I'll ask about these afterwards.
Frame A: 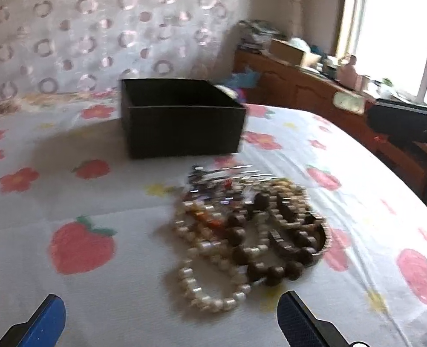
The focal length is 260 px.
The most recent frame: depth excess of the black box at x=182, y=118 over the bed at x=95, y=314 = 13.4 centimeters.
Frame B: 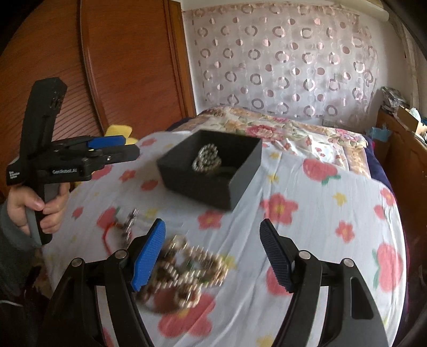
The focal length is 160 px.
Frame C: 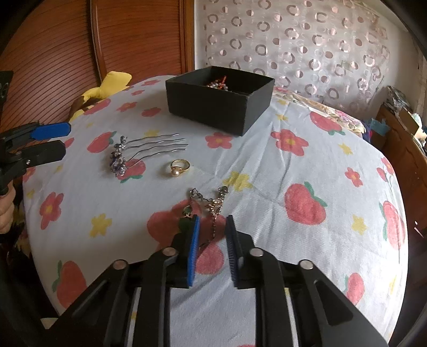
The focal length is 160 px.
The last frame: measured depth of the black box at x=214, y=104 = 18.6 centimeters.
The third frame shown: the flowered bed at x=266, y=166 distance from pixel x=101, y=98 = 72.9 centimeters.
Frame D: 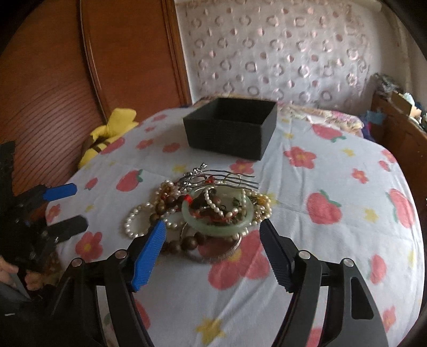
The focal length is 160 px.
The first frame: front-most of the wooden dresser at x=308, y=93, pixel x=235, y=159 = Pixel x=235, y=159.
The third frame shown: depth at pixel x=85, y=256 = 10.2 centimeters.
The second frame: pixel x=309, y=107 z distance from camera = 154.3 centimeters.
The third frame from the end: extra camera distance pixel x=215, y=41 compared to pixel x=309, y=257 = 143.1 centimeters.
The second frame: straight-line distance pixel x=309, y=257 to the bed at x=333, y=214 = 17.5 centimeters.
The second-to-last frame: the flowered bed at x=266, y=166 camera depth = 17.2 centimeters.
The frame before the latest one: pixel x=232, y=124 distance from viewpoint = 19.3 centimeters.
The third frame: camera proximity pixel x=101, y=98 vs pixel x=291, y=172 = Pixel x=291, y=172.
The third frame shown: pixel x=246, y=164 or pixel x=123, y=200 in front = Pixel x=123, y=200.
